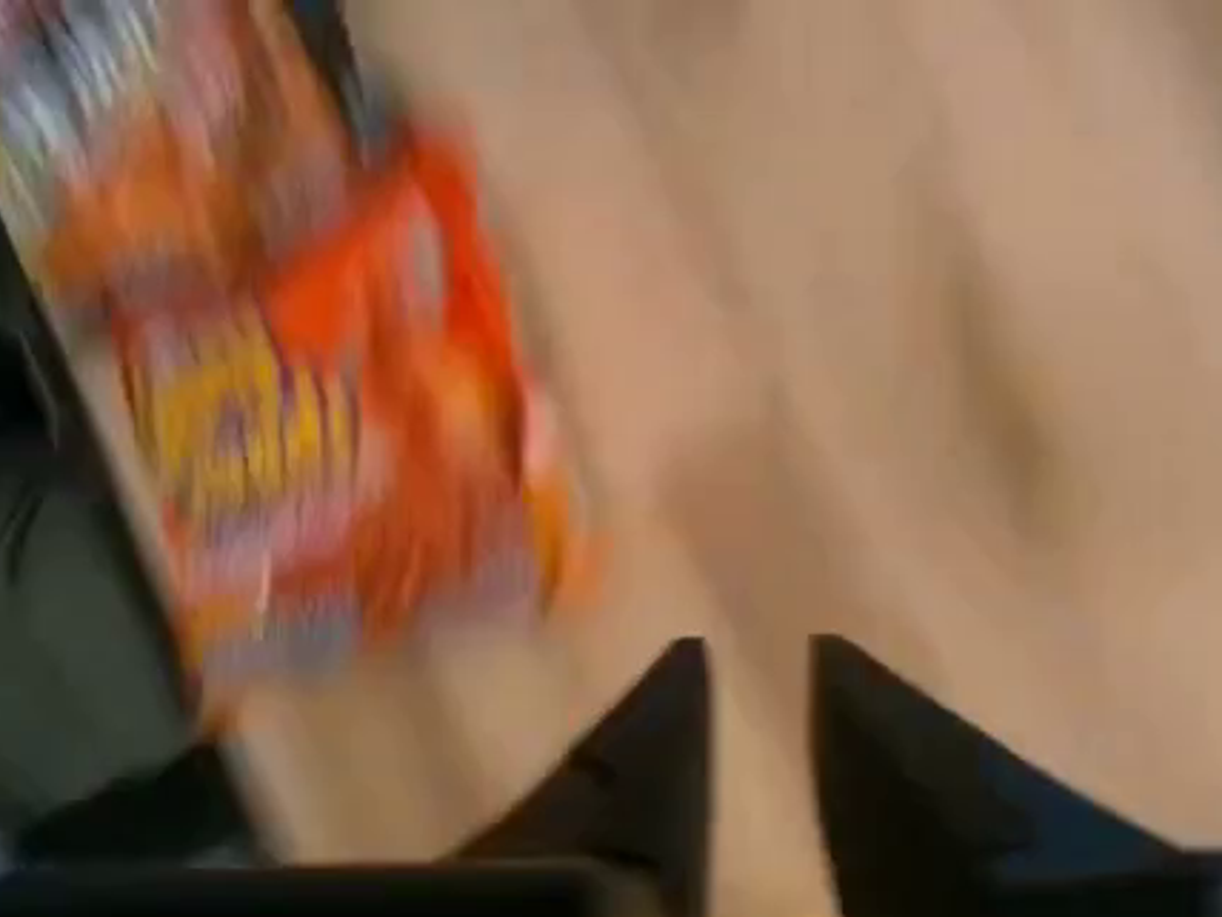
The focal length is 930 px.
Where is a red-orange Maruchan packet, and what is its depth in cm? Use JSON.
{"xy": [346, 418], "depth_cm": 21.4}
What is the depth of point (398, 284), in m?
0.20
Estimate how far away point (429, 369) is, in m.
0.20
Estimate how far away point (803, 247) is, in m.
0.20
